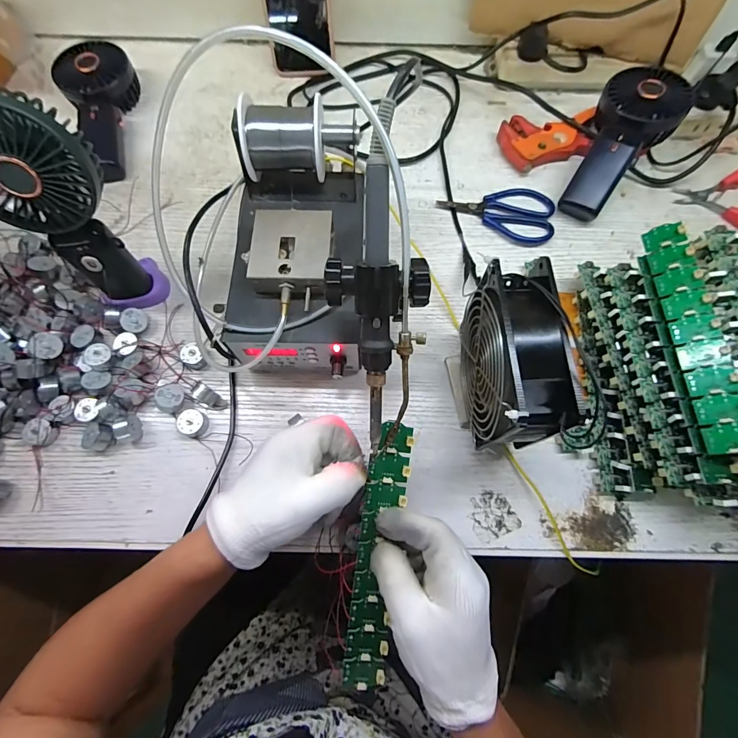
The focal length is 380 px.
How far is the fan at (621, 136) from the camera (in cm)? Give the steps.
Endpoints: (678, 74), (557, 208)
Physical size ≈ 20.0 cm
Apparent size = √((678 - 557)² + (208 - 74)²) = 181 px
Depth = focal length × physical size / apparent size = 380 × 20.0 / 181 = 42.0 cm
